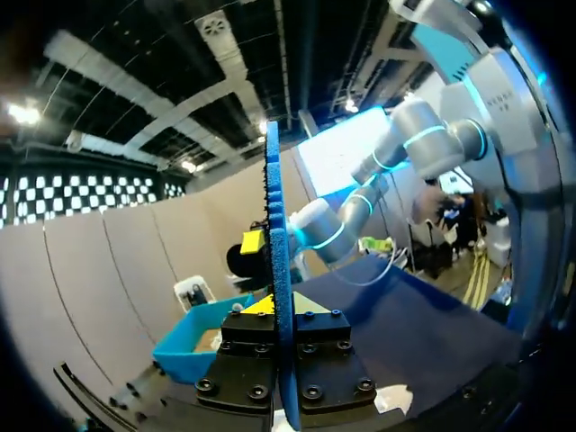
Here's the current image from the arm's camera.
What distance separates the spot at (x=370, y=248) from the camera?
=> 161 centimeters
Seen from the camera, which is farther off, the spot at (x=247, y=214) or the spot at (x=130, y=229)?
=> The spot at (x=247, y=214)
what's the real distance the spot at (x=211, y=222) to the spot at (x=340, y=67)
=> 473 centimeters
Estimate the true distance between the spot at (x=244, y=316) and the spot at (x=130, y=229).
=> 238 centimeters
